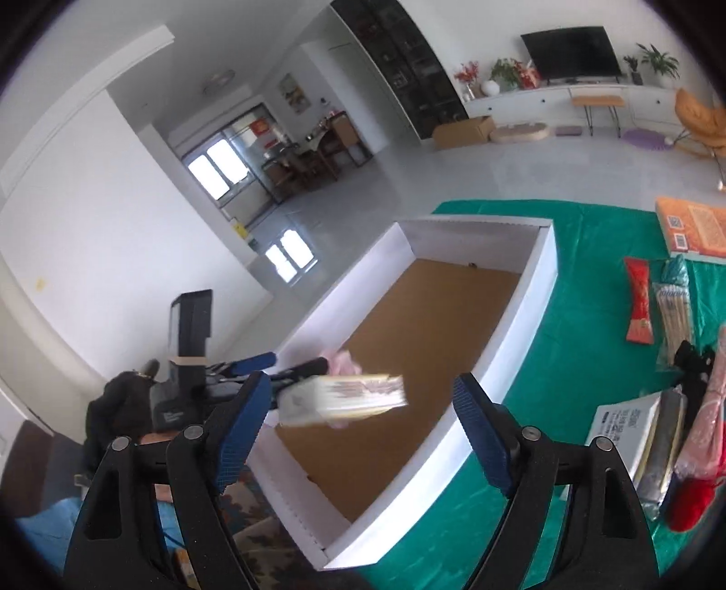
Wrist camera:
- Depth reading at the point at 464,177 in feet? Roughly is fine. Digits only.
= 6
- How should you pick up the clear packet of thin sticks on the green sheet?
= Grip it gently around the middle.
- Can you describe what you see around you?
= I'm in a bright home with pale, shiny floors, looking over a green sheet with a shallow white-sided box and assorted packaged items on it. Another gripper on the left is holding a small pale box over the open one. In the background there are a TV on a white cabinet, plants, an orange chair and a dining area by a window.
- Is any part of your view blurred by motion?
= Yes, the small held box looks blurred.
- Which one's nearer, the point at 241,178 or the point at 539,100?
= point at 539,100
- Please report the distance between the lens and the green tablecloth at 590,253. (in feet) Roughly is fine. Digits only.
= 1
